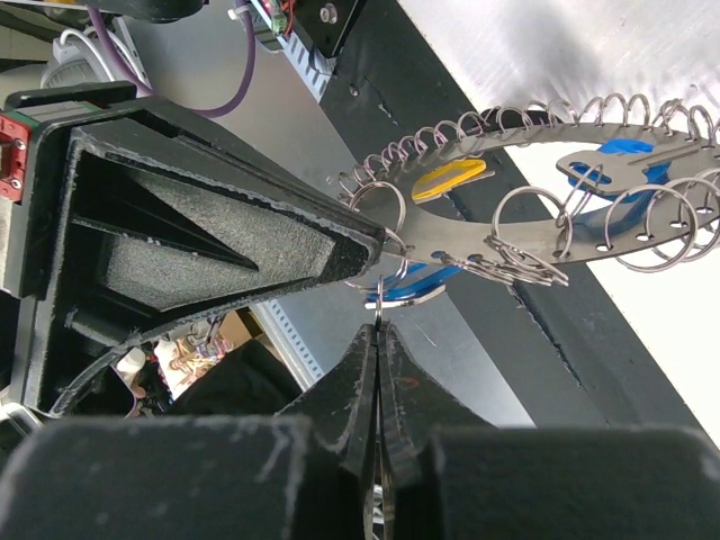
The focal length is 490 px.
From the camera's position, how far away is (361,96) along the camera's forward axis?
36.7cm

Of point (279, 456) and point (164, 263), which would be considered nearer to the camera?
point (279, 456)

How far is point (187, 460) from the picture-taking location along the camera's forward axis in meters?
0.032

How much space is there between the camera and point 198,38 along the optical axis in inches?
20.55

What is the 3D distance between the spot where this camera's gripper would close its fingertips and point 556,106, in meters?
0.179

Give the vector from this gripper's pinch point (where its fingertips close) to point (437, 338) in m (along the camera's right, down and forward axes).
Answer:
(0.063, 0.041, 0.279)

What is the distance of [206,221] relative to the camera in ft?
0.433

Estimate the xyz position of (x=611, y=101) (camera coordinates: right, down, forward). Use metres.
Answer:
(0.123, -0.082, 0.231)

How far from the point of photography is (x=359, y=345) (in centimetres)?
11.9

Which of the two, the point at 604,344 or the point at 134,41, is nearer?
the point at 604,344

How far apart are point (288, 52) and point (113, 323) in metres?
0.335

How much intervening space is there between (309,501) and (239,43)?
0.502 metres

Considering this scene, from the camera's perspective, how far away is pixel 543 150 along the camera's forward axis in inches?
10.63

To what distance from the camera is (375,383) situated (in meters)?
0.095

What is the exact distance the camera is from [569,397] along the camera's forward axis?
13.26 inches

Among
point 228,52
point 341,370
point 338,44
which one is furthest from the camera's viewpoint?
point 228,52

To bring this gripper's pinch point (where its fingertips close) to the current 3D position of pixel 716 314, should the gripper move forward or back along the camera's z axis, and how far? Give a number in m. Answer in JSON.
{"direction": "forward", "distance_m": 0.086}

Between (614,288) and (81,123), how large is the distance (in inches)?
10.53

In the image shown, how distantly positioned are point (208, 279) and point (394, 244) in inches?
2.12

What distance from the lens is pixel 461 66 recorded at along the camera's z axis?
0.948 feet

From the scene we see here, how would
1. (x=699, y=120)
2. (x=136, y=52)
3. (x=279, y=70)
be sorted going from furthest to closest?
1. (x=136, y=52)
2. (x=279, y=70)
3. (x=699, y=120)

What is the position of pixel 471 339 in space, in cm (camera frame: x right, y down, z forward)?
(9.2, 5.6, 39.2)

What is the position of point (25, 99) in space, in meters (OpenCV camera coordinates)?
(-0.083, -0.042, 0.123)

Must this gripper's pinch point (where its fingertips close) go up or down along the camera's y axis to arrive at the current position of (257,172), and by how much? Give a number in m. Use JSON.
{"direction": "up", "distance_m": 0.046}

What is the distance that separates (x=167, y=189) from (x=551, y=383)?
304 mm

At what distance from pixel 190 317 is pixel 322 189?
0.335m
